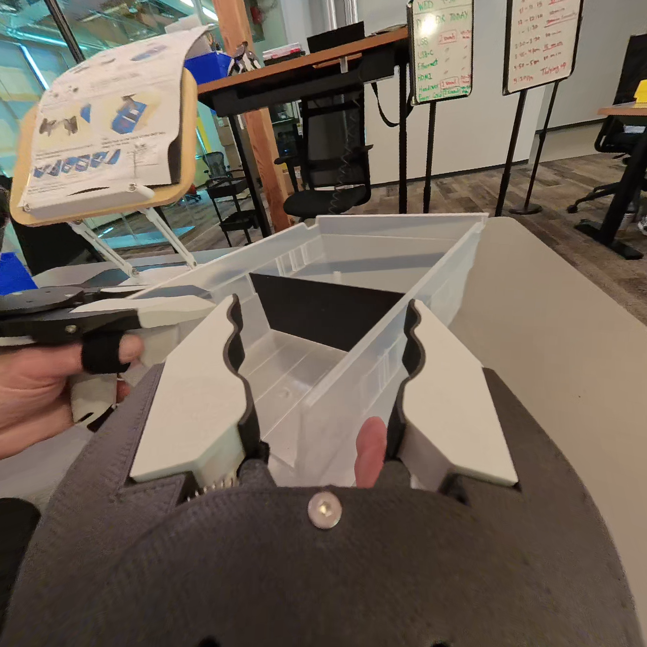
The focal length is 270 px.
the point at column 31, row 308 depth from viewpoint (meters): 0.178
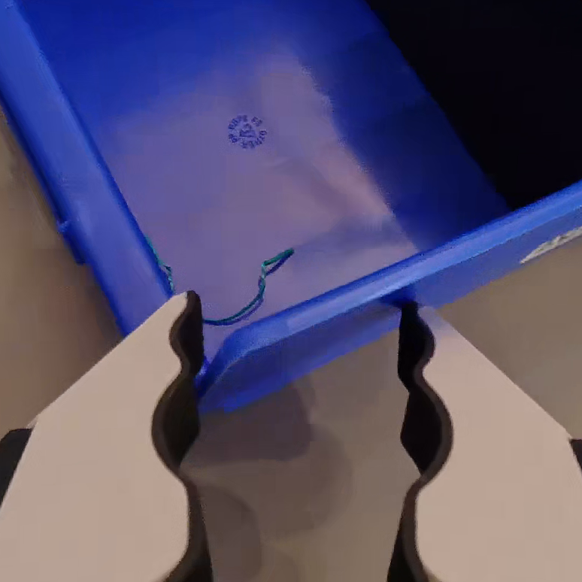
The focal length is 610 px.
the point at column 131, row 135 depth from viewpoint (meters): 0.231
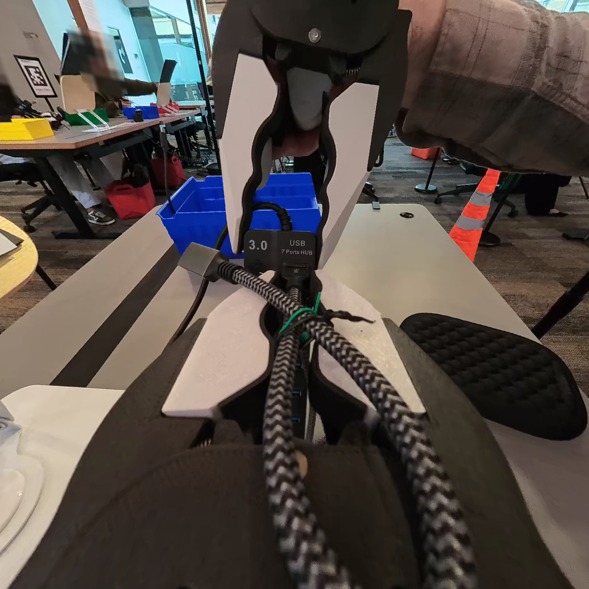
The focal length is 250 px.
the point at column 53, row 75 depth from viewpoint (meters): 4.540
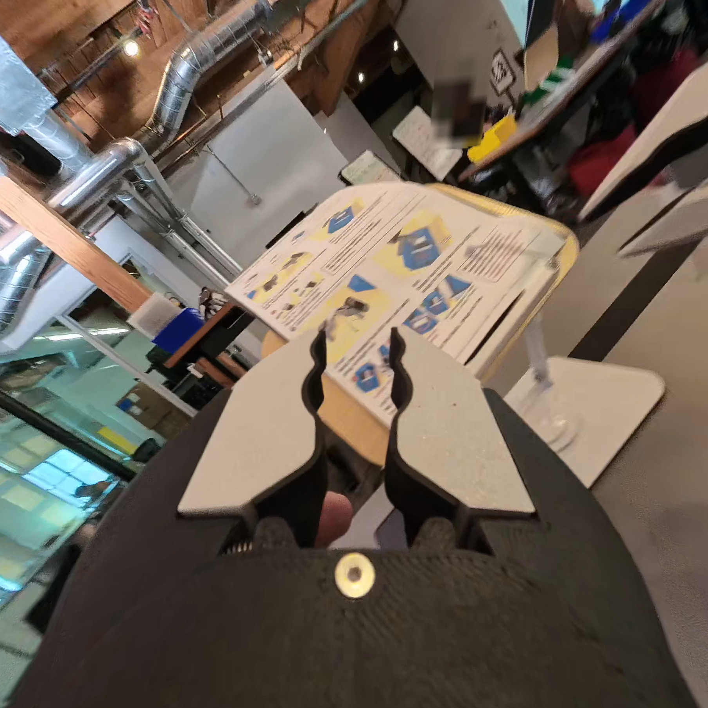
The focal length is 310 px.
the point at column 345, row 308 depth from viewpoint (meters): 0.373
